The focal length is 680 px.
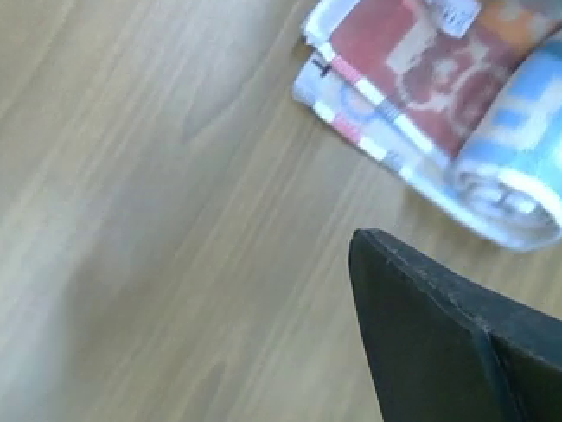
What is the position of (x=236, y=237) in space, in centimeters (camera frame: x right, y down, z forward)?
(-2.2, 1.2, 32.3)

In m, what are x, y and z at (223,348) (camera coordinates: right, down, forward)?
(-0.027, 0.064, 0.319)

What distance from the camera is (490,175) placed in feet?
0.967

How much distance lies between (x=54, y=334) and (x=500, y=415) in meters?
0.255

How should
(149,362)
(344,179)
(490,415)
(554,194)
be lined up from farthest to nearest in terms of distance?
1. (344,179)
2. (149,362)
3. (554,194)
4. (490,415)

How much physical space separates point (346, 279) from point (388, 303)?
0.663 ft

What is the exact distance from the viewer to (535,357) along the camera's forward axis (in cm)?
8.2

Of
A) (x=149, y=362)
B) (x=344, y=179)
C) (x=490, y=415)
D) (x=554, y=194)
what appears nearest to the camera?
(x=490, y=415)

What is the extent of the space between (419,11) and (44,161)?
0.202 meters

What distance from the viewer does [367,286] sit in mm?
144

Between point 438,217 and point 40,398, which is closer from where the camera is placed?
point 40,398

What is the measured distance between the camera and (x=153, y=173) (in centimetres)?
31.8

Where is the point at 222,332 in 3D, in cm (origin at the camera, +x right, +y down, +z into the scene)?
(-2.8, 5.6, 31.9)

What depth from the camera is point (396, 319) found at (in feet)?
0.411

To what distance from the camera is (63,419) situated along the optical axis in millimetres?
302

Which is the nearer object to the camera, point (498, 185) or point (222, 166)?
point (498, 185)

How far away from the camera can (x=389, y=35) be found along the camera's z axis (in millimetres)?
346

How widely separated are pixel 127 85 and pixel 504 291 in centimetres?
20.9

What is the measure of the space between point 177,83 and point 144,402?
0.493 feet

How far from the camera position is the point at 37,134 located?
0.308 meters

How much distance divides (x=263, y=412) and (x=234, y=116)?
5.49 inches

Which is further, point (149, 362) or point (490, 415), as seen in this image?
point (149, 362)

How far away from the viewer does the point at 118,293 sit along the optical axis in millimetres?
311
